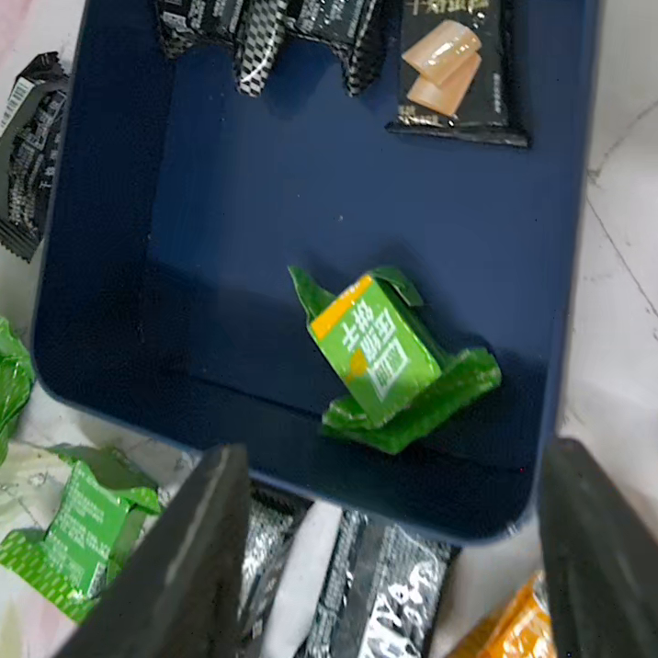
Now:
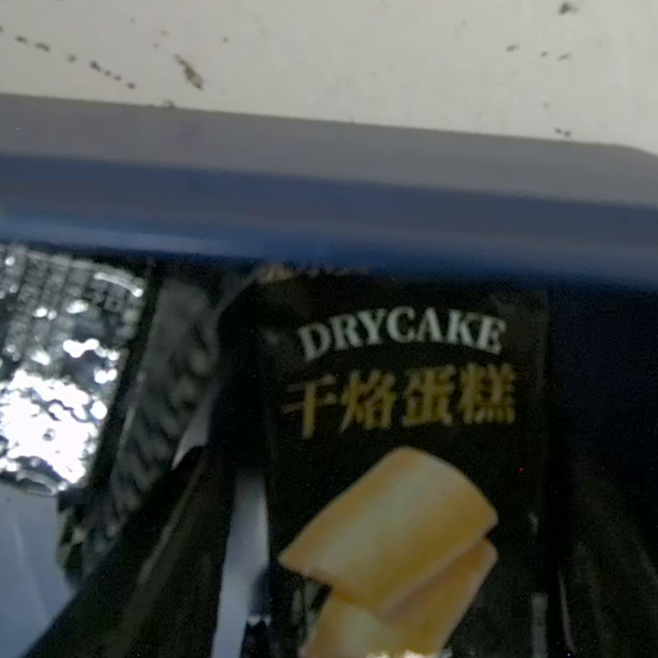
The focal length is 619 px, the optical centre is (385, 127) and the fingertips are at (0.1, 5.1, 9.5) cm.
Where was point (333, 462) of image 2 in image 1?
[424, 24]
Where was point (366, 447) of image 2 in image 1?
[435, 19]
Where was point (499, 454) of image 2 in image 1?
[481, 21]
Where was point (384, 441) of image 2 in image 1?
[442, 17]
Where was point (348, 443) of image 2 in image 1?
[429, 17]
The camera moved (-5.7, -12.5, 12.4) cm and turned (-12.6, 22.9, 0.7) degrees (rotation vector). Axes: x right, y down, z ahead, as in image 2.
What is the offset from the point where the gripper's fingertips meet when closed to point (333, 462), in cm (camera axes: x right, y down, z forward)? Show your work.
Match in image 1: (424, 24)
Lens distortion: small, but non-square pixels can throw off triangulation
Estimated depth ≈ 7.6 cm
Right of the camera ≈ -0.6 cm
Down from the camera ≈ 3.8 cm
From the fingertips = (right, down, depth) - fingertips = (-0.6, 3.8, 7.6) - (0.1, 5.1, 9.5) = (-0.7, -1.3, -1.9) cm
Between the fingers? no
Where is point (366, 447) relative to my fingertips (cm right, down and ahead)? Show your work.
Match in image 1: (435, 19)
Lens distortion: small, but non-square pixels can throw off triangulation
Estimated depth ≈ 7.6 cm
Right of the camera ≈ -0.2 cm
Down from the camera ≈ 3.7 cm
From the fingertips = (right, down, depth) - fingertips = (-0.2, 3.7, 7.6) - (0.1, 5.1, 9.5) = (-0.3, -1.4, -1.9) cm
Between the fingers? no
